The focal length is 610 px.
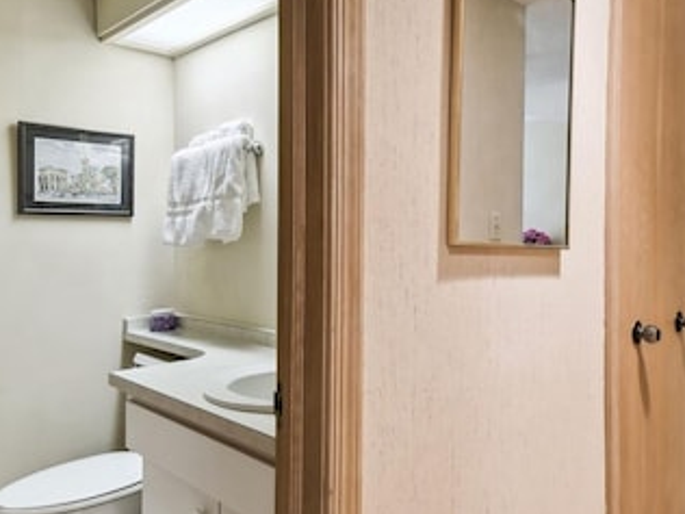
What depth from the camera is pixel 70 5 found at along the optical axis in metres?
2.58

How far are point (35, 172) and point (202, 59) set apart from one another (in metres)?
0.84

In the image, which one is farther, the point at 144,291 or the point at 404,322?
the point at 144,291

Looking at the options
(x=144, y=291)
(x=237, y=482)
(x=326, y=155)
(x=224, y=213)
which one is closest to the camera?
(x=326, y=155)

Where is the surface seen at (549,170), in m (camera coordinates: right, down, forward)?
(0.45, -0.19, 1.27)

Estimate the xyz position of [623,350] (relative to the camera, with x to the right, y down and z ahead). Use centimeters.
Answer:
(73, 24, 154)

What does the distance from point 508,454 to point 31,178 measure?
84.9 inches

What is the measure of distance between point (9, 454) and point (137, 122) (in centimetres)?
147

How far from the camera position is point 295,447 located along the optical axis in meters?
0.94

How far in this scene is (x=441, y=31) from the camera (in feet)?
3.39

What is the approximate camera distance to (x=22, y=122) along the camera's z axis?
2469 millimetres

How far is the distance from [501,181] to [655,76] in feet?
2.80

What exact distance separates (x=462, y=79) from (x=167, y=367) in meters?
1.36

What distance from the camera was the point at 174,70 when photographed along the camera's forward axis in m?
2.90

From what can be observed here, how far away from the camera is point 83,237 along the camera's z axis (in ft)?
8.76

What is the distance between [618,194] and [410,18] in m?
0.81

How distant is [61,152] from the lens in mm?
2580

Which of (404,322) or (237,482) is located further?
(237,482)

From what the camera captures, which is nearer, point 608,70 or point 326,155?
point 326,155

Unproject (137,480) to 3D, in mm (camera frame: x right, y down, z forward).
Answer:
(-678, 743, 2099)

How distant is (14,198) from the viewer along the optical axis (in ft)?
8.16

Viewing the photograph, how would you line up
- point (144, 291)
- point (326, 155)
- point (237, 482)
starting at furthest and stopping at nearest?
point (144, 291)
point (237, 482)
point (326, 155)

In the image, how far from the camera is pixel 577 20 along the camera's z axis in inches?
52.9
